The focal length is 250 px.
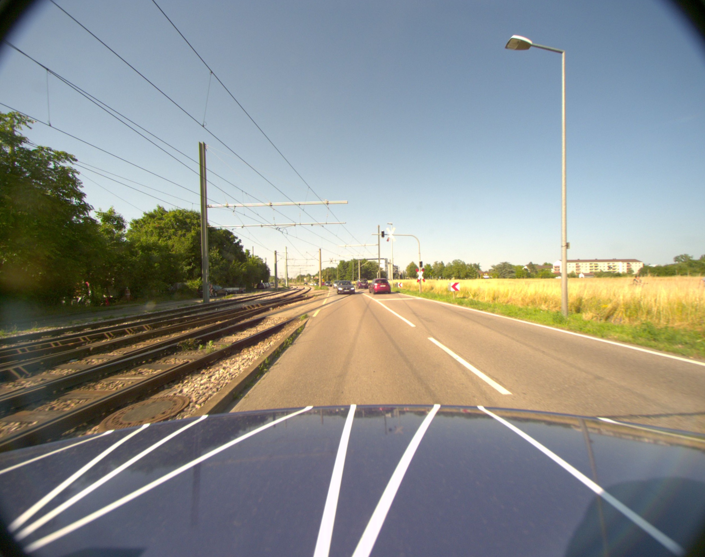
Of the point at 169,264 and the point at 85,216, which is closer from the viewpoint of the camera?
the point at 85,216

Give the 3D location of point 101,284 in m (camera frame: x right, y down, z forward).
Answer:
(-21.92, 0.23, 21.52)

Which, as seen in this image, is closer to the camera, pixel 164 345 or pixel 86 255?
pixel 164 345

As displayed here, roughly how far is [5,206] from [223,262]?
26.1 m

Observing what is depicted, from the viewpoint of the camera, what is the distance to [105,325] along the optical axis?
9.82 m

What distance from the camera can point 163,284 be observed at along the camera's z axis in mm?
26577

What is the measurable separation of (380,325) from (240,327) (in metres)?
5.54

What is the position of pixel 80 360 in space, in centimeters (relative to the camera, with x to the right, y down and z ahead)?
(-626, 181, 567)

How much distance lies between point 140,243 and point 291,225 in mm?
17055

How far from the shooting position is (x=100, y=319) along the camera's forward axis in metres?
13.2

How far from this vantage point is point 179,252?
31.5 metres

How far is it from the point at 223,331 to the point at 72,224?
12533 millimetres

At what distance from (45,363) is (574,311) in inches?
573

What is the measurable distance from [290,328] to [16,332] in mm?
11335

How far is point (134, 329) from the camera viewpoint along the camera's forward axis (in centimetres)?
934

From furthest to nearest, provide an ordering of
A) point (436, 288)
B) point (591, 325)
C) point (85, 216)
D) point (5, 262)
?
point (436, 288) → point (85, 216) → point (5, 262) → point (591, 325)

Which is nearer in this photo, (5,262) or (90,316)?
(5,262)

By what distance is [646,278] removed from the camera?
7.38 metres

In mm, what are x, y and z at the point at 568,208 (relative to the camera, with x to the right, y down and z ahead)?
(6533, -2225, 7539)

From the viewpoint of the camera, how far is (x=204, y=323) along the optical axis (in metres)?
10.4

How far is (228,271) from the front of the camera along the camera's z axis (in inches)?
1475

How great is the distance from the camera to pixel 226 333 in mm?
7950

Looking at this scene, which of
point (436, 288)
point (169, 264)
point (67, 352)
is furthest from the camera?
point (169, 264)
